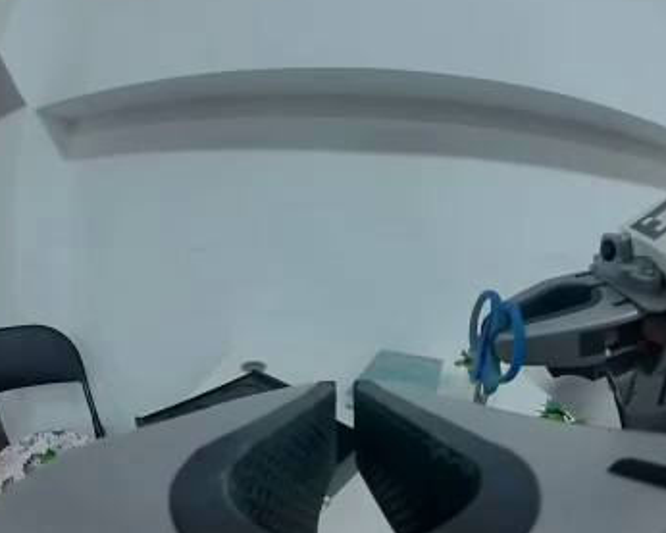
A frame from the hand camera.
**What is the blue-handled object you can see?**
A pair of scissors

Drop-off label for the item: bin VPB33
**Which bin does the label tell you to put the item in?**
Bin VPB33

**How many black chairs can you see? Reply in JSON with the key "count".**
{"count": 1}

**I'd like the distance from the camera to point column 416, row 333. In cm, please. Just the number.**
78.6

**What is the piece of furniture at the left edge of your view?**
It is a black chair.

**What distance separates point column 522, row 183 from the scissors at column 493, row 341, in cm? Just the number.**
73.4

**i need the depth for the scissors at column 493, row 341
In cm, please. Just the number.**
18.8

